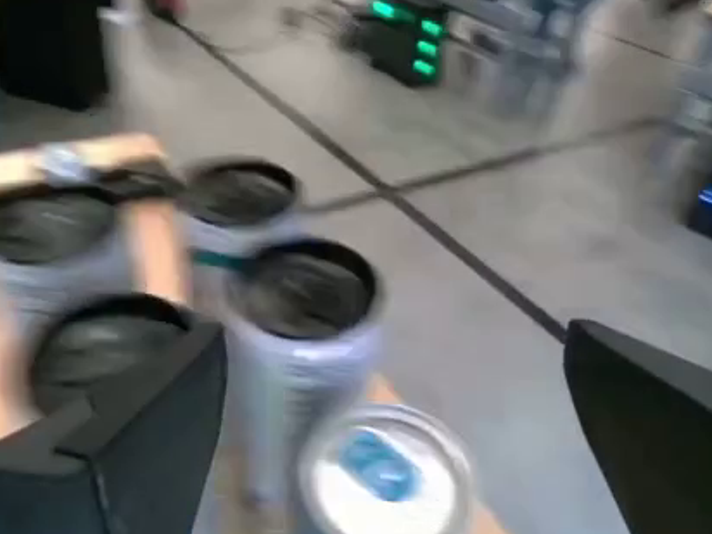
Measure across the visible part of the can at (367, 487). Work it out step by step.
True size ~ 5.2 cm
Opposite edges: (299, 487), (474, 487)
Size in the image = 474 - 299 = 175 px
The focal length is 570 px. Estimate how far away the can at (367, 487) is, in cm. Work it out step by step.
Distance from the camera = focal length * true size / size in the image = 570 * 5.2 / 175 = 16.9 cm
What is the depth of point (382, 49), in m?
3.589
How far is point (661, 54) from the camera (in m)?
4.328
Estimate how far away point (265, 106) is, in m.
3.077
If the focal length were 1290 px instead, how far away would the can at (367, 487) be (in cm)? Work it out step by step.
Distance from the camera = focal length * true size / size in the image = 1290 * 5.2 / 175 = 38.3 cm
